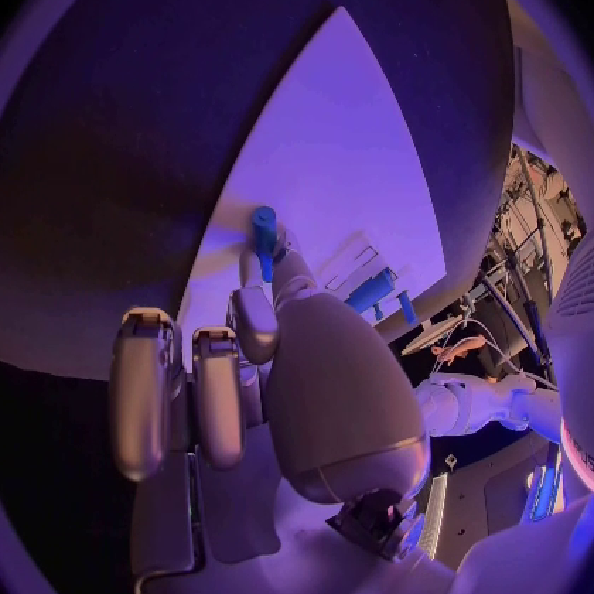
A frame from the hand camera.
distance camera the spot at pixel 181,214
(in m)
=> 0.101 m
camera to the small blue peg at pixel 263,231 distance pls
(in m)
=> 0.113 m
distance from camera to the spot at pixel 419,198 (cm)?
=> 14.4 cm
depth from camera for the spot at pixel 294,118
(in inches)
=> 3.2 in
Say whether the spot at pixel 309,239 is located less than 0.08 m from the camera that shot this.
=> no
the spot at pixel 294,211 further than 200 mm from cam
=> no
